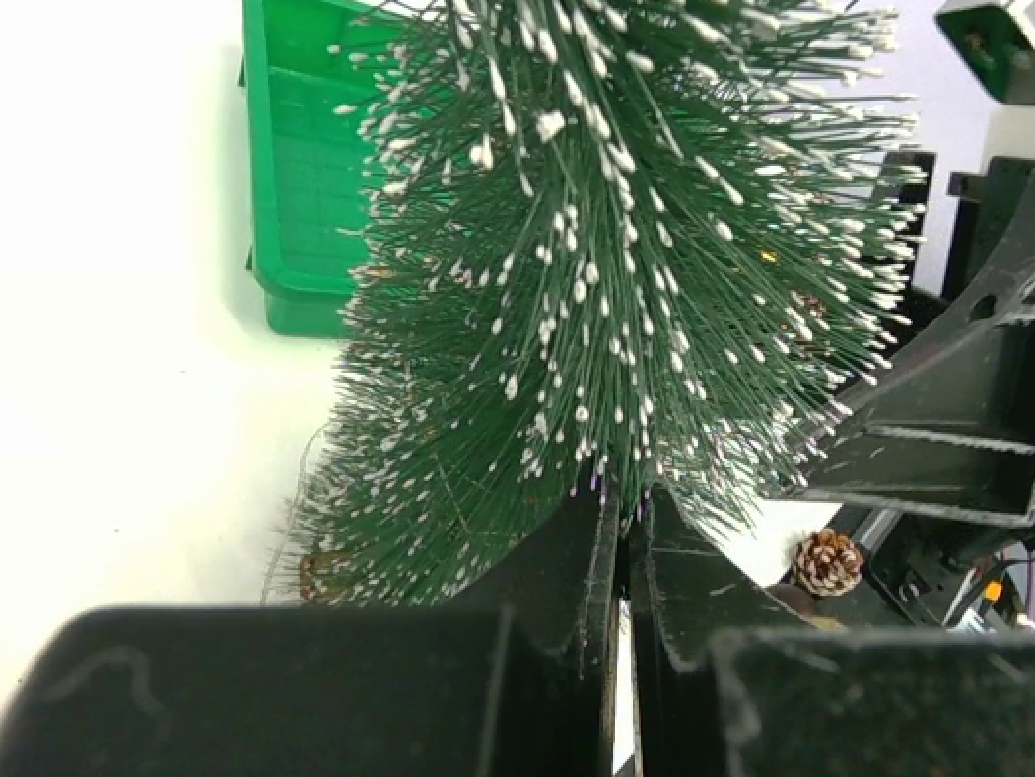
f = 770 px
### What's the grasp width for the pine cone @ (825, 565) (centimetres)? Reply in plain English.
The real-world width of the pine cone @ (825, 565) is close to 4.5 centimetres.

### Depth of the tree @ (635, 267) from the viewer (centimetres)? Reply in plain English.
The depth of the tree @ (635, 267) is 12.1 centimetres.

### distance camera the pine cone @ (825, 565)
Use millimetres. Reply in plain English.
The pine cone @ (825, 565) sits 514 millimetres from the camera.

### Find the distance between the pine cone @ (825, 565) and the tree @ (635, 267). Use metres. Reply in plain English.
Measured in 3D, the distance from the pine cone @ (825, 565) to the tree @ (635, 267) is 0.439 metres.

